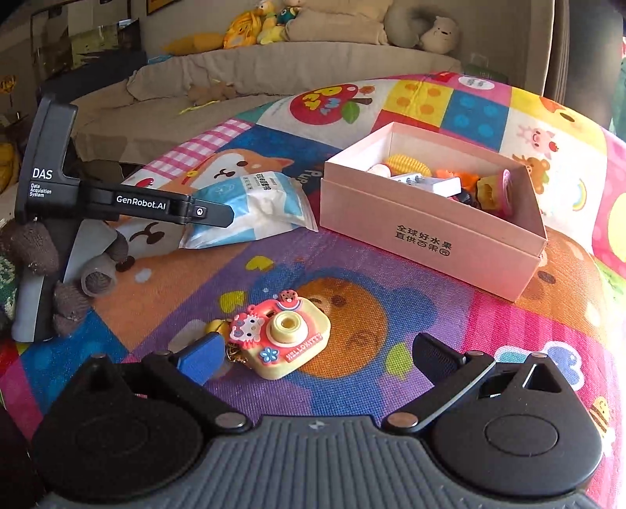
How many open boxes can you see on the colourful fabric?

There is one open box on the fabric.

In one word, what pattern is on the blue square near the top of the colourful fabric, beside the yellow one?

Dots

Out of the spot at pixel <279, 280> and the beige sofa at <297, 63>, which one is the farther away? Tell me briefly.

The beige sofa at <297, 63> is deeper.

Which one is farther, camera-wise: the open pink box at <430, 235> or the play mat at <391, 392>? Tell me briefly.

Looks like the open pink box.

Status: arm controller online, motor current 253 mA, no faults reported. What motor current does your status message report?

The reported motor current is 253 mA.

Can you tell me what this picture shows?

A gripper is held over a colourful cartoon-patterned fabric with an open pink box of small items, a blue-and-white packet and a pink toy camera on it, while another gripper reaches in from the left and a sofa with plush toys stands behind.

